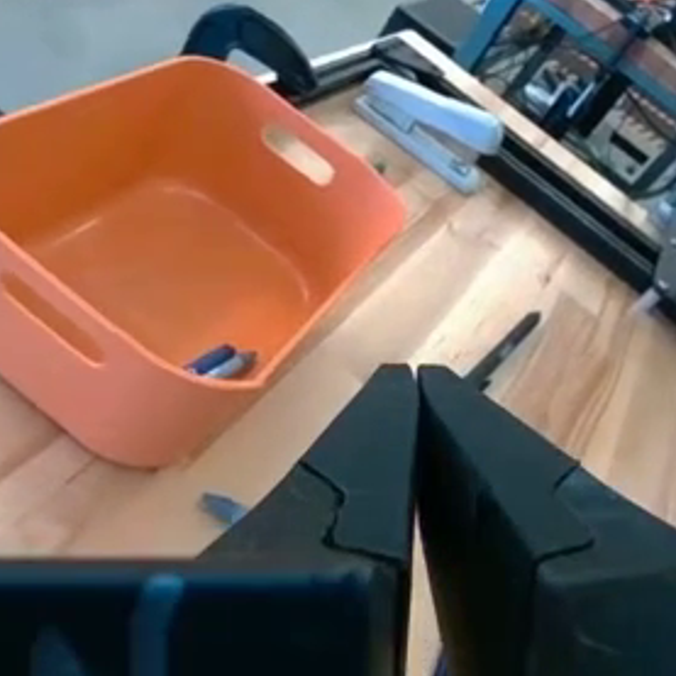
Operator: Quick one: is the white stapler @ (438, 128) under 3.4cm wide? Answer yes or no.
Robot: no
